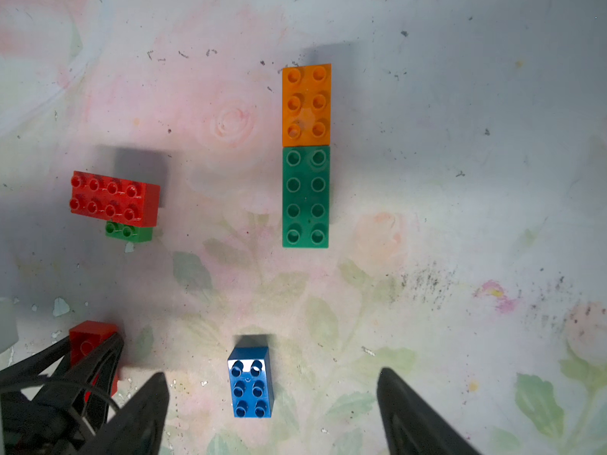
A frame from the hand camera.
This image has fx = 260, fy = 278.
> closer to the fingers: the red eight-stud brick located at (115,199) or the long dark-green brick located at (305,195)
long dark-green brick
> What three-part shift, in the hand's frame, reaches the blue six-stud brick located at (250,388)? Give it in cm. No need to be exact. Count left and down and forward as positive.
+1, +11, +8
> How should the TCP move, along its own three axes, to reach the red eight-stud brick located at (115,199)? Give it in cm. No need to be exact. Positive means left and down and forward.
+12, -2, +13
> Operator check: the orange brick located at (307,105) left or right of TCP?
right
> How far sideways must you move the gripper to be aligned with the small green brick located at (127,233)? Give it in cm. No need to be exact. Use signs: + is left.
+12
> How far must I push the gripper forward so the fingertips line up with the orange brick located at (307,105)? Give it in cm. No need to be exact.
13
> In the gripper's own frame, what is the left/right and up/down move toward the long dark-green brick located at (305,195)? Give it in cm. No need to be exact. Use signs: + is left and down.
-2, -3
